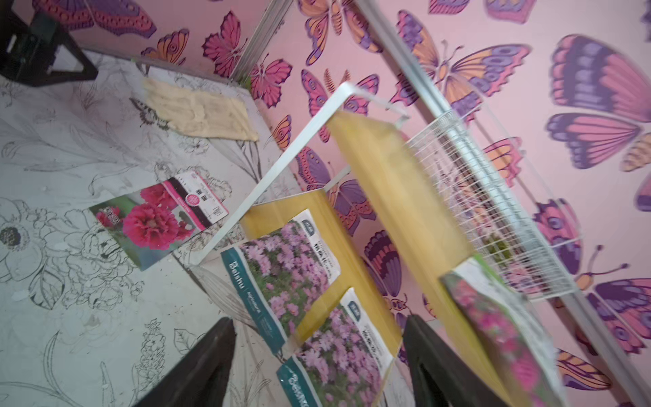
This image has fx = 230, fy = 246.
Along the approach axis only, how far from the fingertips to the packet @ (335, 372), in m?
That'd be 0.093 m.
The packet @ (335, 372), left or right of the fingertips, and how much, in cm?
1.7 cm right, more or less.
